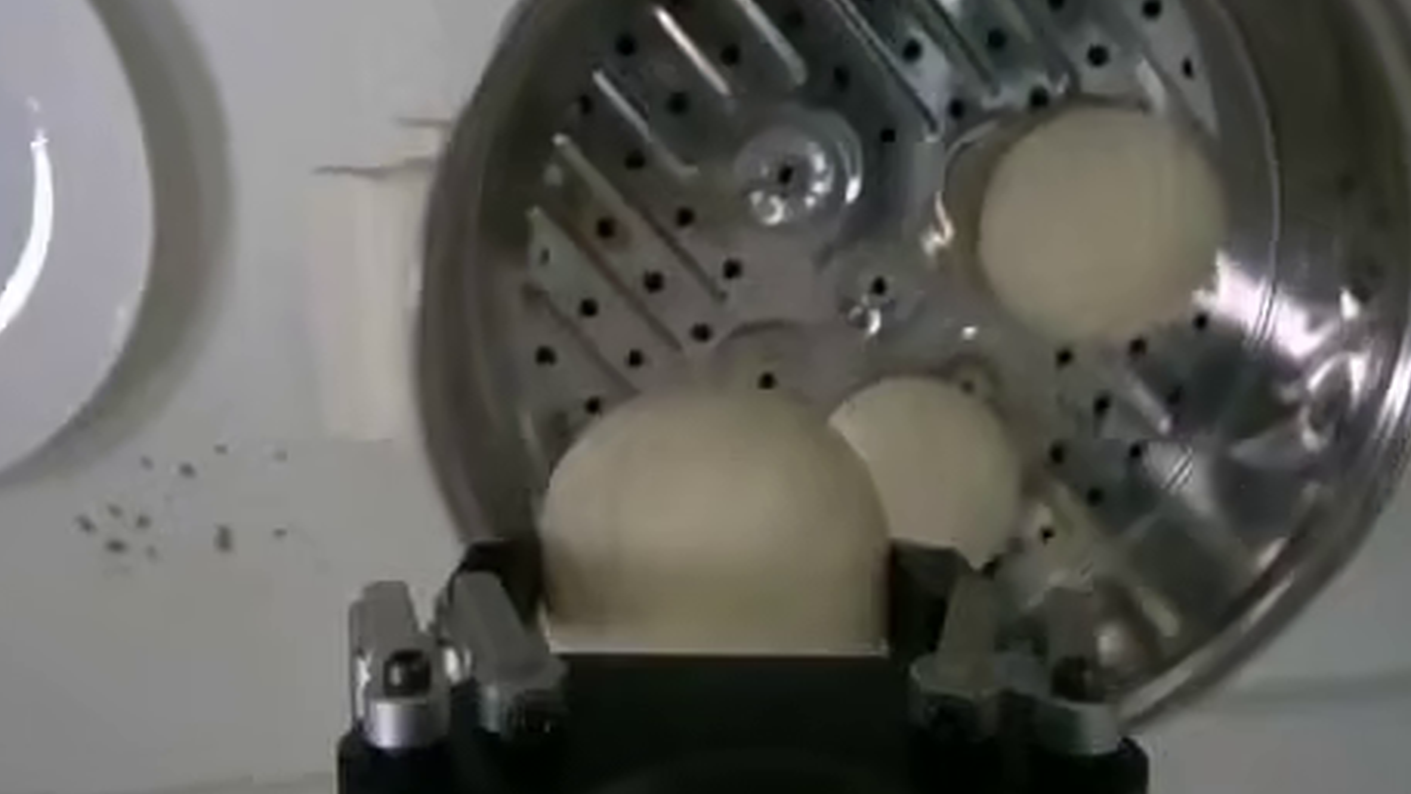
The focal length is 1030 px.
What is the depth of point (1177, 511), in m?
0.370
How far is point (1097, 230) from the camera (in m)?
0.317
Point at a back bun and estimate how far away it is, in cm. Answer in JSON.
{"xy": [949, 458], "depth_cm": 33.9}
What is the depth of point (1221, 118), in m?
0.346
